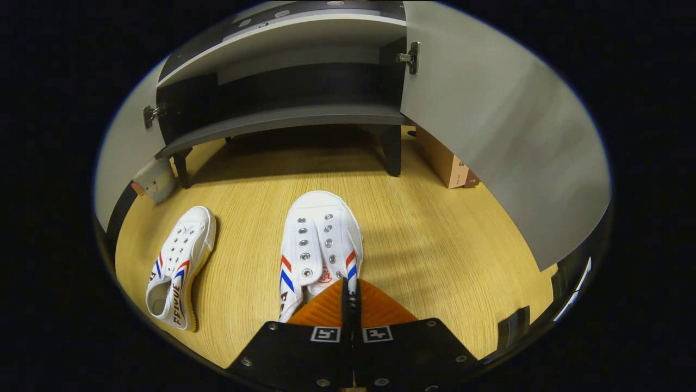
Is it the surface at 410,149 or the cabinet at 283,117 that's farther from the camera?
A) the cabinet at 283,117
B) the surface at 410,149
B
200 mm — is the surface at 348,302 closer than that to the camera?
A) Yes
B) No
A
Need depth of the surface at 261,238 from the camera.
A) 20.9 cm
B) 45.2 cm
A
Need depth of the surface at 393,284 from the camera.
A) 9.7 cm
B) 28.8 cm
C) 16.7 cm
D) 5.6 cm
C
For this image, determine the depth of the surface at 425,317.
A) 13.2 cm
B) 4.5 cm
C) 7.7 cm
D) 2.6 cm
A
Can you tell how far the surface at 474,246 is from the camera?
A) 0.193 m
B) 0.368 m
A
